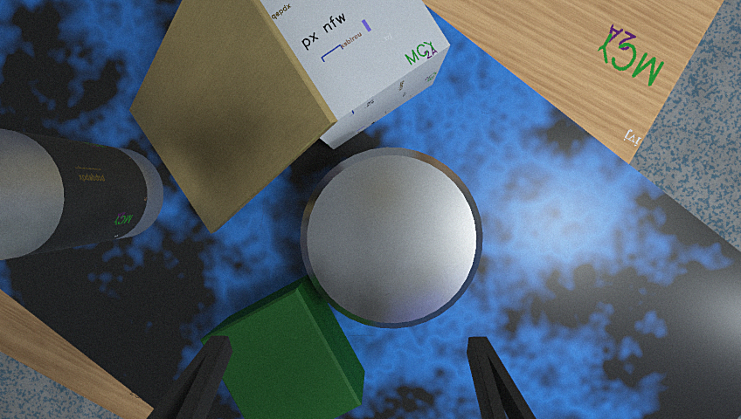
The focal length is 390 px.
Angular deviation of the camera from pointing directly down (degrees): 3 deg
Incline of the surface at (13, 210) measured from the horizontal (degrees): 62 deg
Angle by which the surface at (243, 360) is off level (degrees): 0 deg
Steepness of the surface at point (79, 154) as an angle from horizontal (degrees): 90 deg
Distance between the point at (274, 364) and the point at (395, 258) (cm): 7 centimeters
